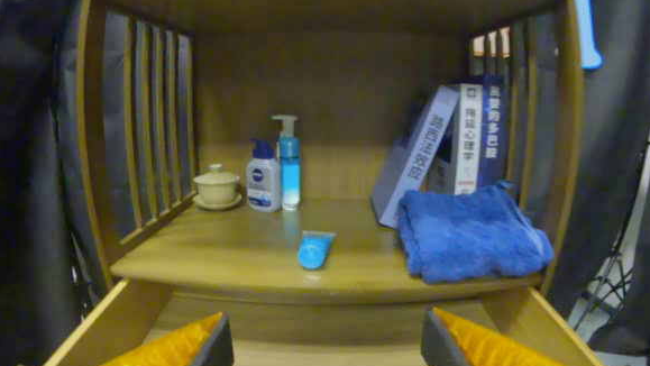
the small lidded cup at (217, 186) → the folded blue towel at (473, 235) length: 426 millimeters
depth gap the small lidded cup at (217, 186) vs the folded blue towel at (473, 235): 235 millimeters
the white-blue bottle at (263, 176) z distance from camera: 620 millimeters
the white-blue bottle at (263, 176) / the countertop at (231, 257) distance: 208 millimeters
